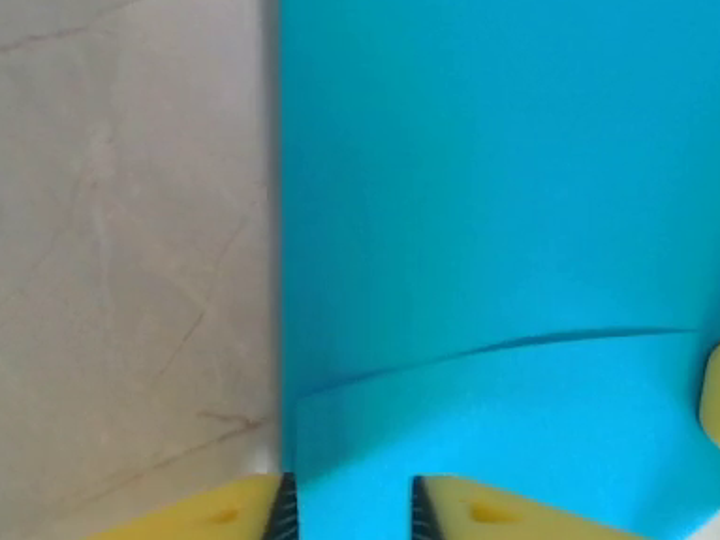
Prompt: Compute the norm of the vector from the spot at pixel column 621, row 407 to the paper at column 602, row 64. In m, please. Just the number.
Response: 0.058

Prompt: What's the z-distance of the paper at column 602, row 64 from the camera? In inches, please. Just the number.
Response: 4.1

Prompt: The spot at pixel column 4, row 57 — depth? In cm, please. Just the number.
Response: 7.2

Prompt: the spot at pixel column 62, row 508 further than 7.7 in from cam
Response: No

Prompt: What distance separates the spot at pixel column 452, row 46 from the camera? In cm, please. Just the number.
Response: 9.3

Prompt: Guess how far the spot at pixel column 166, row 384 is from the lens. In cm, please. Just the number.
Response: 9.1

